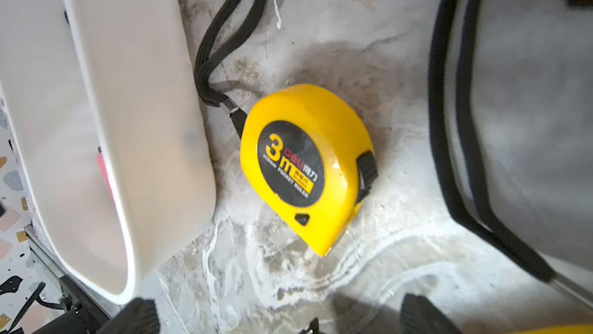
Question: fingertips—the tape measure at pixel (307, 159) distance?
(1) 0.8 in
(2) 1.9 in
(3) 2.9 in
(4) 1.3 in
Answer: 2

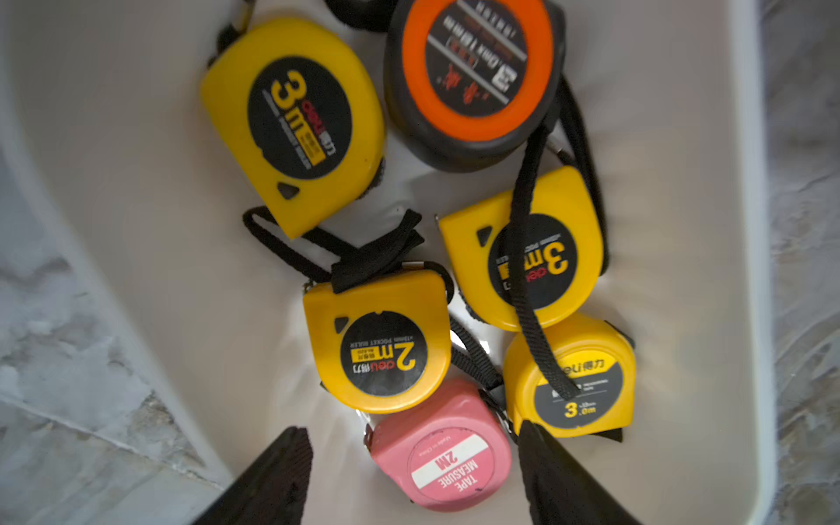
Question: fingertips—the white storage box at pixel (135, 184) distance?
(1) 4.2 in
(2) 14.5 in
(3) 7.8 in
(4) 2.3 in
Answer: 1

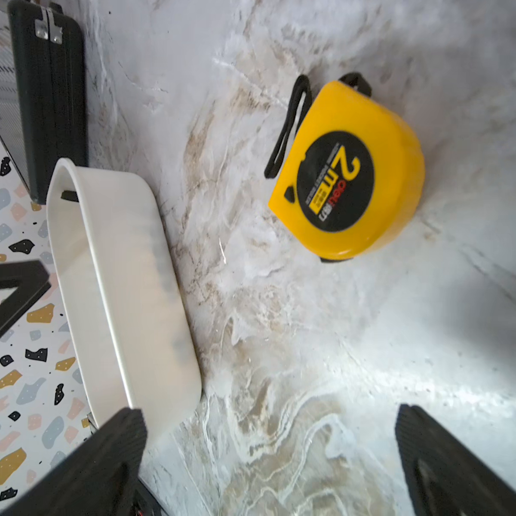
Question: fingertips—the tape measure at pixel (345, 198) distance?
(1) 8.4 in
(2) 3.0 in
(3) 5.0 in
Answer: 2

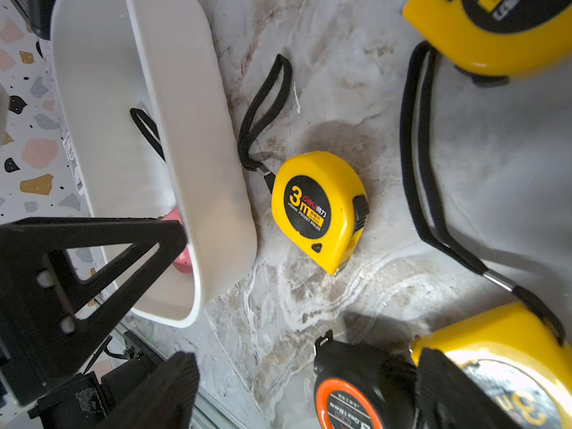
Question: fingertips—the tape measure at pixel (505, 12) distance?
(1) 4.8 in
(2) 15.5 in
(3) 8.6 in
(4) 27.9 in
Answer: 1

